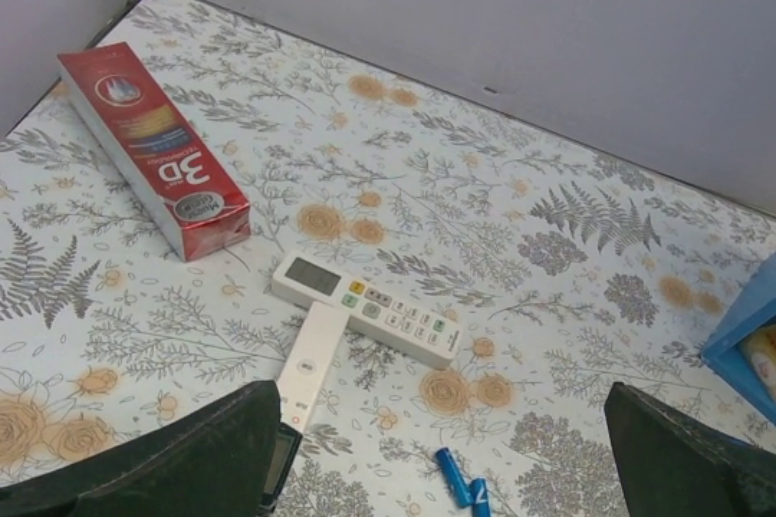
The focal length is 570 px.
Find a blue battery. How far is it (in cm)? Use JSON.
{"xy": [449, 467], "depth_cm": 39.1}
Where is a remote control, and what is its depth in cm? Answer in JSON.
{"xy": [391, 318], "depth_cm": 42.6}
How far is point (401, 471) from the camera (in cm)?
38.7
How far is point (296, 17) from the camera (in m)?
0.612
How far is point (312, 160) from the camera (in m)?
0.514
